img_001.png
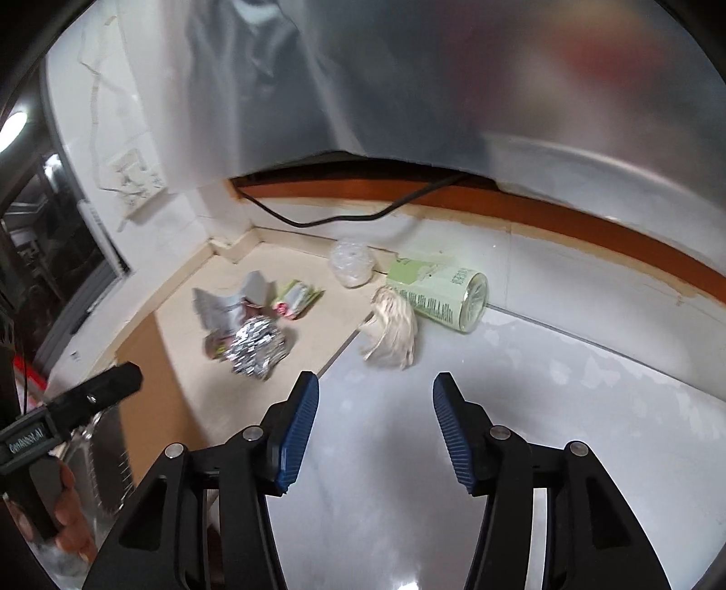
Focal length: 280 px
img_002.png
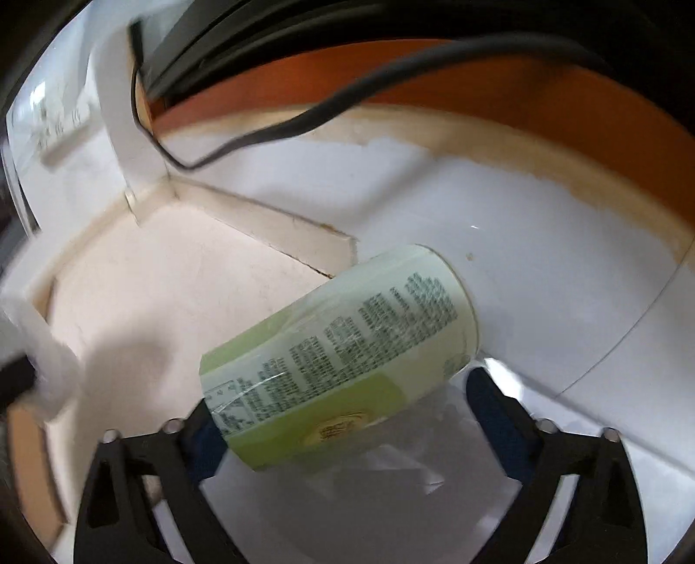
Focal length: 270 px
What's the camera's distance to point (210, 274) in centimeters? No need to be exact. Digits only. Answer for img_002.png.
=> 17
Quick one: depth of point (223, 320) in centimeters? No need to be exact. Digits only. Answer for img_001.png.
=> 41
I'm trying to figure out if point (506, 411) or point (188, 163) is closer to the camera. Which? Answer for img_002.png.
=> point (506, 411)
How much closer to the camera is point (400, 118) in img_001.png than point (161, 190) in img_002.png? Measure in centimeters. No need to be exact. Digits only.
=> 12
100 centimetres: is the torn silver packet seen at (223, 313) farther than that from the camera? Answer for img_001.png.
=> No
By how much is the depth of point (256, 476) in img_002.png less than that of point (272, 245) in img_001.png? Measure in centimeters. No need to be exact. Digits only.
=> 52
